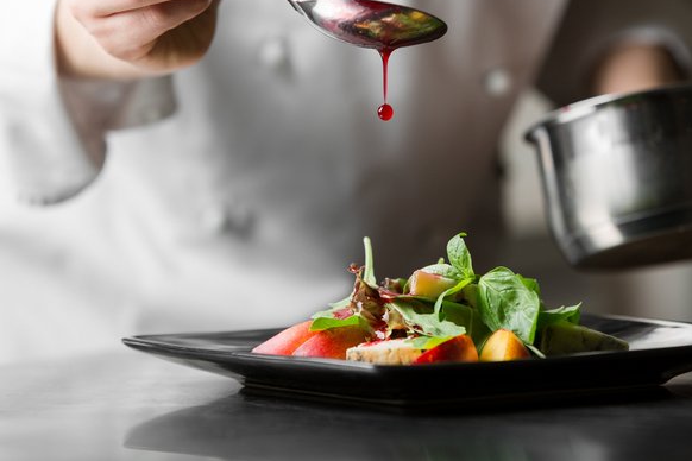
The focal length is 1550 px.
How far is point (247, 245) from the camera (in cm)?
108.1
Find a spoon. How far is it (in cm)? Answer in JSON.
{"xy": [326, 10], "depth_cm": 74.3}
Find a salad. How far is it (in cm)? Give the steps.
Location: (438, 319)
Edges: (252, 351), (620, 340)
Apparent span = √((620 − 252)² + (351 − 340)²) = 368 px
Actual span ≈ 15.5 cm
Distance = focal length × actual span ÷ apparent span = 1550 × 15.5 ÷ 368 = 65.3 cm
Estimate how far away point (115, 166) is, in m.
1.074
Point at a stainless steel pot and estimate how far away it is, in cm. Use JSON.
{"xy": [668, 172], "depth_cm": 85.9}
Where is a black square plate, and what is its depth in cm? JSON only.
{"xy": [466, 380], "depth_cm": 58.8}
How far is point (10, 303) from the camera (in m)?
1.078
